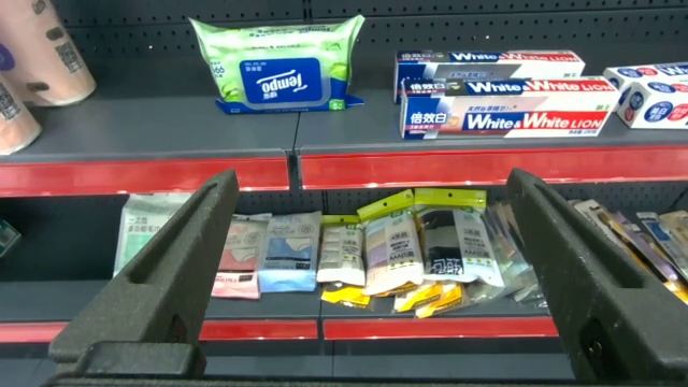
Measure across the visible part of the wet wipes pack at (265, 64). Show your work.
Real size ~ 16.3 cm
Endpoints: (210, 66), (349, 63)
Apparent size = sqrt((349 - 210)**2 + (66 - 63)**2) = 139 px
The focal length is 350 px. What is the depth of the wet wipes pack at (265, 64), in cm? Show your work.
Distance = focal length * real size / apparent size = 350 * 16.3 / 139 = 41.0 cm
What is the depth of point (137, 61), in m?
0.595
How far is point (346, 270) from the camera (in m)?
0.712
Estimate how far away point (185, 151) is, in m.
0.398
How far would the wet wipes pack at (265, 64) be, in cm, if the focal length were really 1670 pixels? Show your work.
Distance = focal length * real size / apparent size = 1670 * 16.3 / 139 = 195.8 cm
